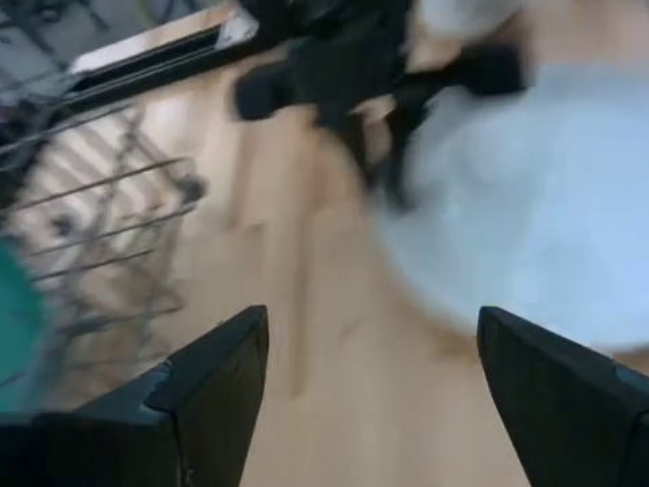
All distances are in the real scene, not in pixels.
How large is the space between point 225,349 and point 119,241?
392 millimetres

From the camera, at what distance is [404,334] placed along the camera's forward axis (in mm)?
286

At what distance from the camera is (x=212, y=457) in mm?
70

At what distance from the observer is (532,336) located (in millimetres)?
85

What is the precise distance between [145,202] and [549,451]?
44.3 cm

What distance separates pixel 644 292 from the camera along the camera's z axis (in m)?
0.252

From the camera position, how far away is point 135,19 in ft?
9.950

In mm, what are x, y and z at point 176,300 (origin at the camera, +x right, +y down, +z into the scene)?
(-123, 48, 367)

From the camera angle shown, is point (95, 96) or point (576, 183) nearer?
point (576, 183)

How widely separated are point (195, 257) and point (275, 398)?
156 millimetres

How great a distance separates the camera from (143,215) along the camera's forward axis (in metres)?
0.437

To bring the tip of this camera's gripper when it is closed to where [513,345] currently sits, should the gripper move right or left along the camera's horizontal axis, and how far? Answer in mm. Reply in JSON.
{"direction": "right", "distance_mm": 25}

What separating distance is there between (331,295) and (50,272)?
292 mm

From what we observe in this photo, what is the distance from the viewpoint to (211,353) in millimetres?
77

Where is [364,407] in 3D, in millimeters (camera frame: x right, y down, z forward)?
(25, 102, 268)

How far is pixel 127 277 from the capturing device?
0.395m

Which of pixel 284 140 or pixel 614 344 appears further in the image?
pixel 284 140

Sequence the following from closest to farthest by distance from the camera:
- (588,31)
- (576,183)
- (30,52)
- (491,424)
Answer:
(491,424) → (576,183) → (588,31) → (30,52)

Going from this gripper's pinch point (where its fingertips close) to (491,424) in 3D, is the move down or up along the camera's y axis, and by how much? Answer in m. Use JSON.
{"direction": "down", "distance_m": 0.081}

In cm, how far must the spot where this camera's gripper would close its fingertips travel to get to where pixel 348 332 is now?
19.6

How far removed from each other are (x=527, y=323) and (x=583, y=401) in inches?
1.06

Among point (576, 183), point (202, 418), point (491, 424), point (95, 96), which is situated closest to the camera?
point (202, 418)

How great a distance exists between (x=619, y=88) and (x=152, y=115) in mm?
502

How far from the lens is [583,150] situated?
0.320 meters

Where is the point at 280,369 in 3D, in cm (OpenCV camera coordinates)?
(-3.0, 8.7, 30.1)

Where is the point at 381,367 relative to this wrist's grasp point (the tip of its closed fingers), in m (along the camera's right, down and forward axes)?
(0.024, 0.059, 0.170)

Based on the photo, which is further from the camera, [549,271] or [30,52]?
[30,52]
